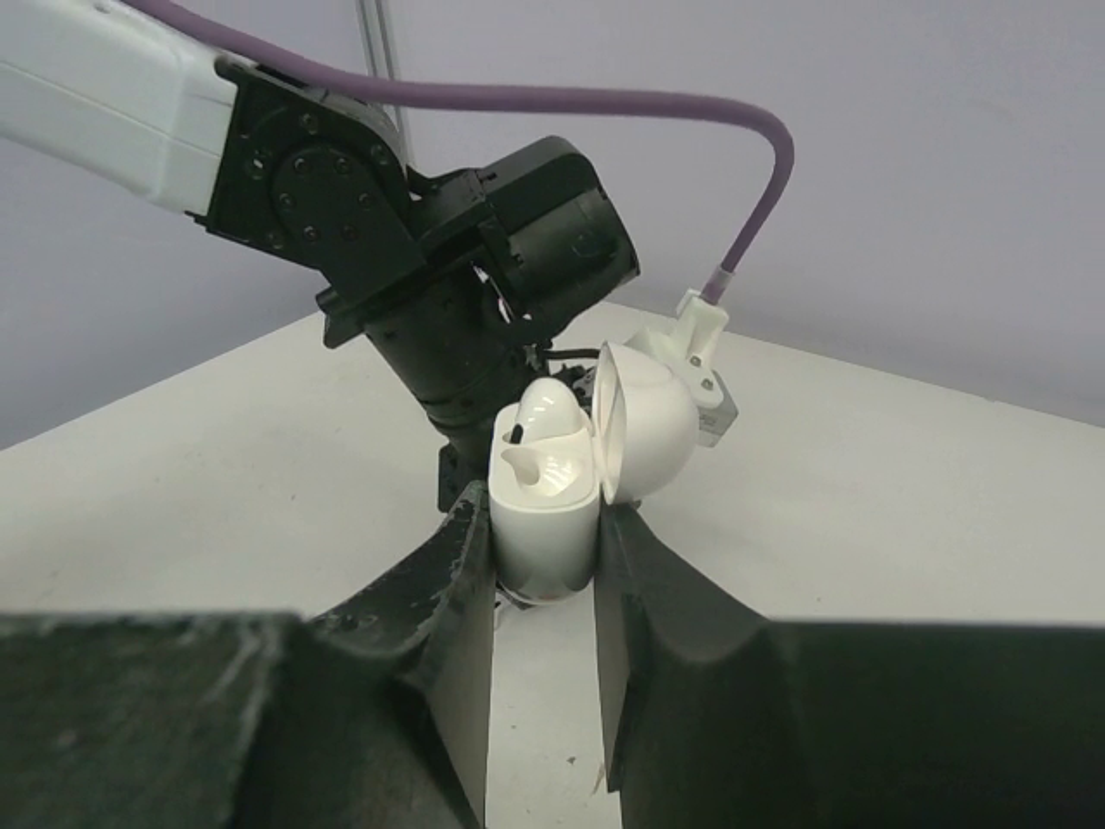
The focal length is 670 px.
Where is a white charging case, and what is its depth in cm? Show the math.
Location: (561, 458)
Endpoints: (496, 556), (655, 361)
Size in pixels = sqrt((655 - 496)**2 + (556 - 361)**2) = 252 px
True size ~ 4.7 cm
Depth = focal length * true size / size in pixels = 670 * 4.7 / 252 = 12.5 cm
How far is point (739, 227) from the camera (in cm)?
67.3
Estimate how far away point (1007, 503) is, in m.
0.464
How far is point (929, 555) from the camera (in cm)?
42.9
